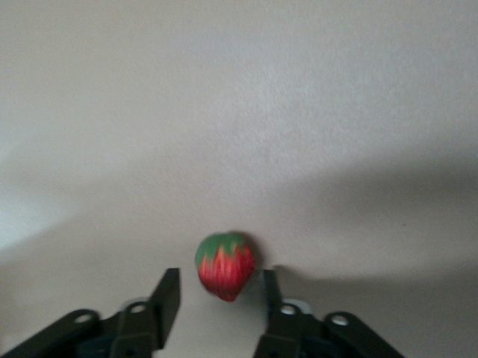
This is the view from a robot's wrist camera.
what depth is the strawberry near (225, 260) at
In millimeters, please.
149 millimeters, roughly.
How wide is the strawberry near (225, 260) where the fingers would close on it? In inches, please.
1.2 inches, roughly.
